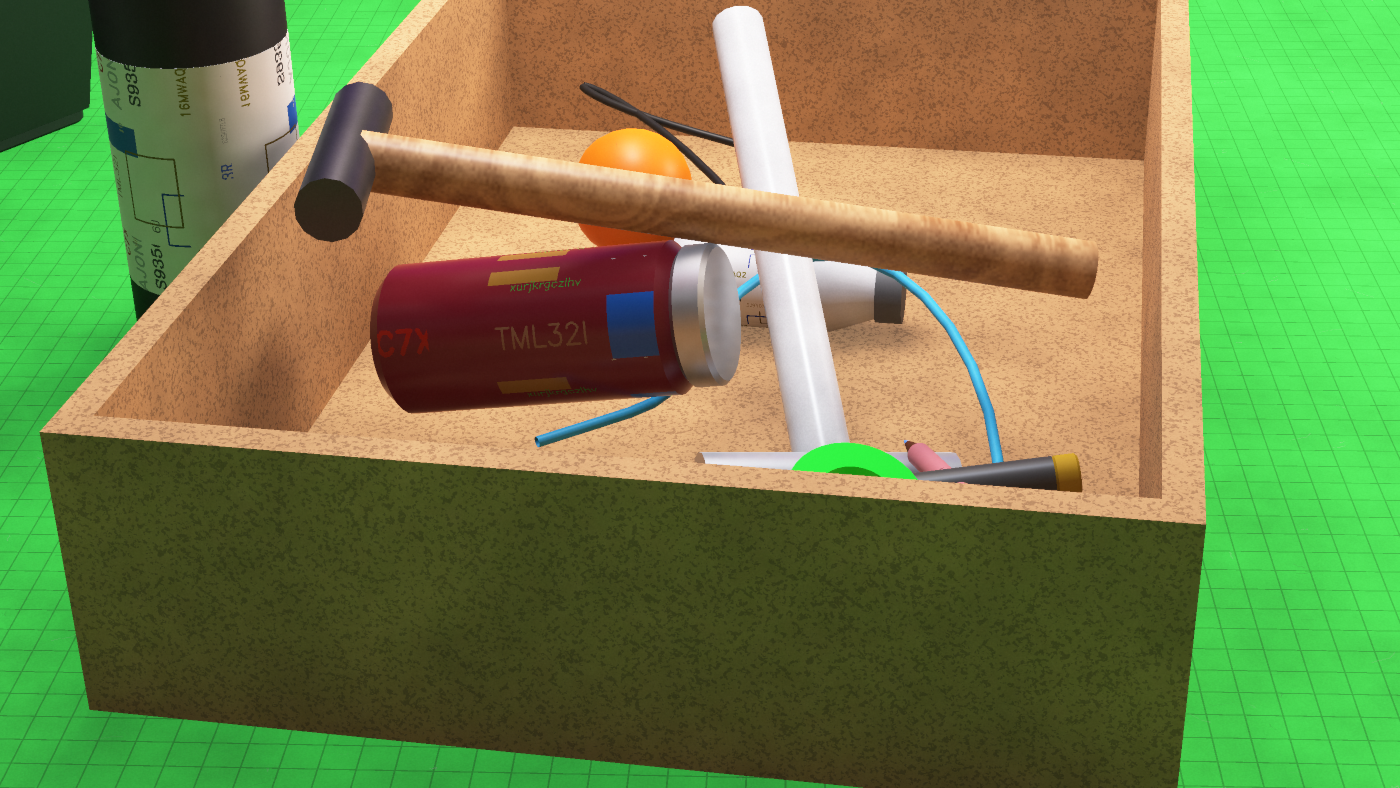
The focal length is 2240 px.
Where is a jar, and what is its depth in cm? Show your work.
Location: (556, 327)
Opposite edges: (371, 344), (739, 311)
Span in the image = √((739 - 371)² + (344 - 311)²) = 369 px
Physical span ≈ 15.6 cm
Distance = focal length × physical span / span in the image = 2240 × 15.6 / 369 = 94.7 cm
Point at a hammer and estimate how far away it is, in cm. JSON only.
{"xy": [661, 206], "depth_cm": 92.0}
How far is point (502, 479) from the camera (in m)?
0.759
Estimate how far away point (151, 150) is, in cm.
102.4
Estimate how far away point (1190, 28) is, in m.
1.487
